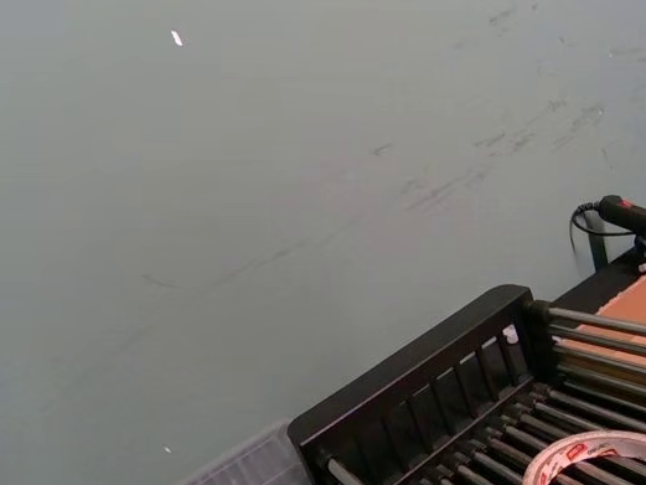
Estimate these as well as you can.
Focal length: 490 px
I'm wondering how far the surface at [26, 211] is from the surface at [353, 315]. In inches, please. 12.3 inches
Tell me the distance between the camera and the surface at [176, 199]. In inches, please. 16.3 inches
How far back from the lens is the surface at [330, 201] (inches)? 18.5 inches
